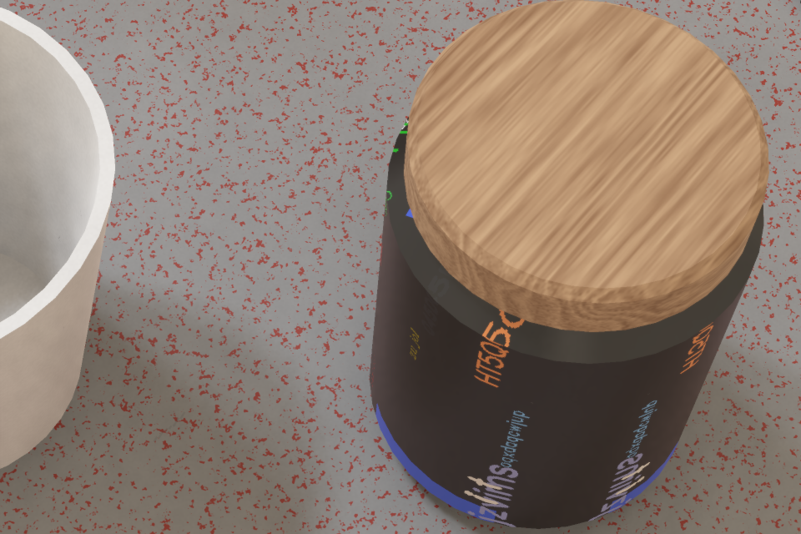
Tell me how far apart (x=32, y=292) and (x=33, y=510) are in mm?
54

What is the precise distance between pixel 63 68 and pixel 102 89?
0.10m

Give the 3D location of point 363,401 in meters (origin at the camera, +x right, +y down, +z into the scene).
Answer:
(-0.009, 0.032, 0.449)

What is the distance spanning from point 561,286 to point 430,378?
54 mm

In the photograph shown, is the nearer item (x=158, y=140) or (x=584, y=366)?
(x=584, y=366)

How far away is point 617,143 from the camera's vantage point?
360mm

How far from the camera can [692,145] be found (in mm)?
360

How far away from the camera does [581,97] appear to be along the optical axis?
36.5 cm

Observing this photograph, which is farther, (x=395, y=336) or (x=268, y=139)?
(x=268, y=139)

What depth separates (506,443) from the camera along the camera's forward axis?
1.290 ft

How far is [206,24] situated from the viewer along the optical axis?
501 millimetres

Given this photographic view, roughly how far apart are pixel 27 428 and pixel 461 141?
128mm

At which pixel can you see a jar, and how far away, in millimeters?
(561, 258), 346 millimeters

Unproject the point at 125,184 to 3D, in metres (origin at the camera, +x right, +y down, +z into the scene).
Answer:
(-0.069, -0.020, 0.475)

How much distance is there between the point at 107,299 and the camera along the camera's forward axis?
45.9 cm

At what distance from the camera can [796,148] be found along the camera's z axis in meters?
0.49

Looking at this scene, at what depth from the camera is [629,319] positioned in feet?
1.15
